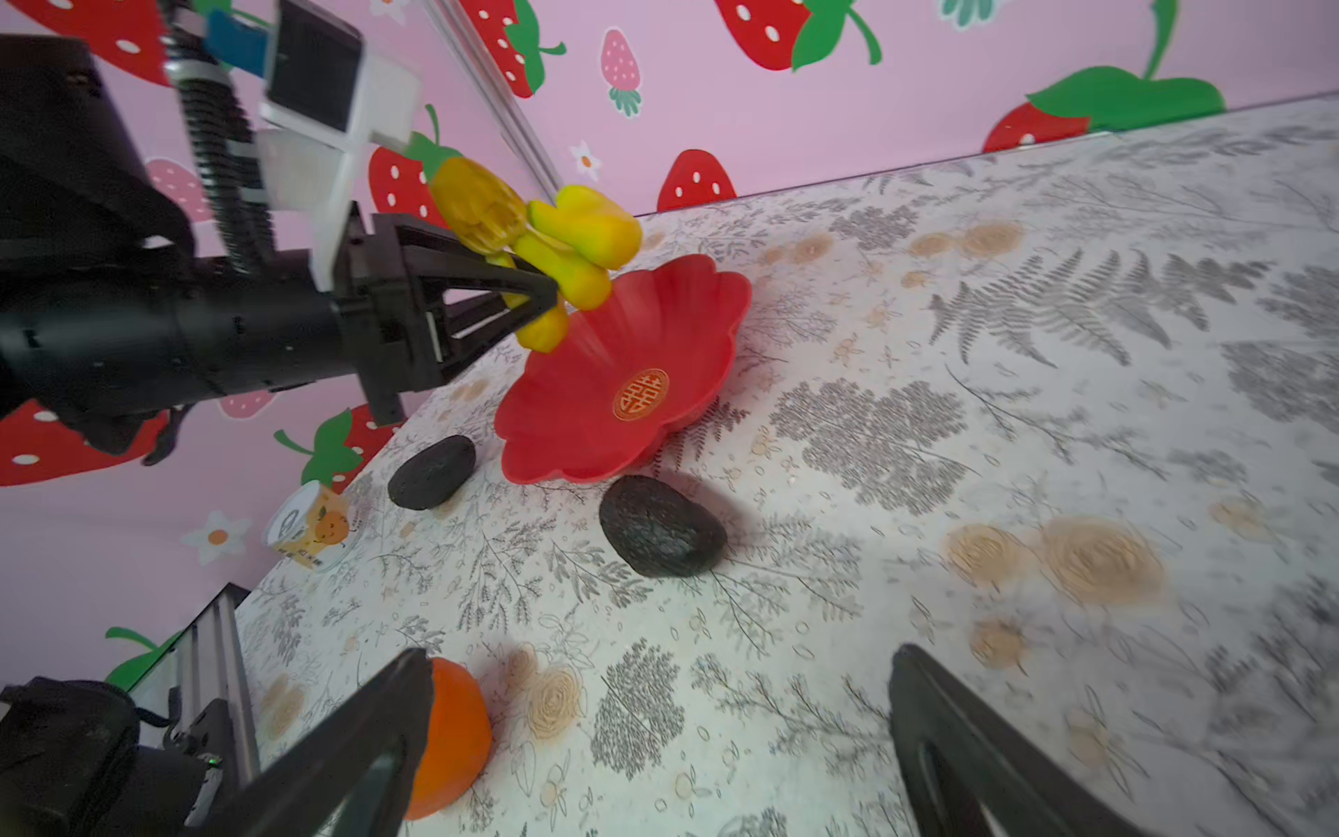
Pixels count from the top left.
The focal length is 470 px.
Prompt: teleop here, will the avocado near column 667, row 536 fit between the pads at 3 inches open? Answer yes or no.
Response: yes

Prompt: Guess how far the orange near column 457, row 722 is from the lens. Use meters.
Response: 0.269 meters

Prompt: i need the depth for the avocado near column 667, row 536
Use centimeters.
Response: 27.2 centimeters

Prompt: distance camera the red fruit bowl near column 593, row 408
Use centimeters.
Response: 45.9 centimeters

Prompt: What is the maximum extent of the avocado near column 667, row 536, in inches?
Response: 3.1 inches

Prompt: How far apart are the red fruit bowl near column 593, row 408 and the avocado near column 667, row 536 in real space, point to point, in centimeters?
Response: 21.2 centimeters

